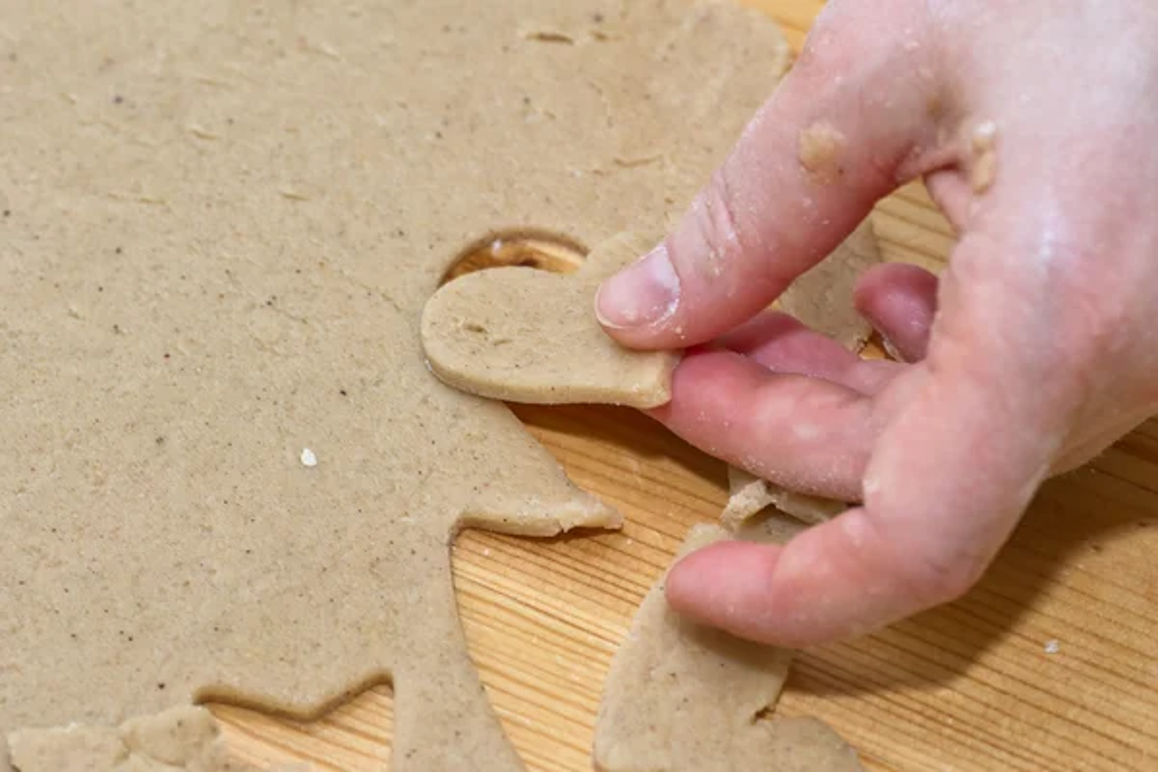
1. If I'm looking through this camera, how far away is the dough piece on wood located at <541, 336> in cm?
33.0 cm
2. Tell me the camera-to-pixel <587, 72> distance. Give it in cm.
37.3 cm
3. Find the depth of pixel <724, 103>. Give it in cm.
37.0 cm
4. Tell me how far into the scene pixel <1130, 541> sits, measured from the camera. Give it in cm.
33.2 cm
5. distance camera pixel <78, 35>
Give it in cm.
36.6 cm
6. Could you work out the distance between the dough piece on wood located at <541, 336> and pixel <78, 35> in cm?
11.4 cm
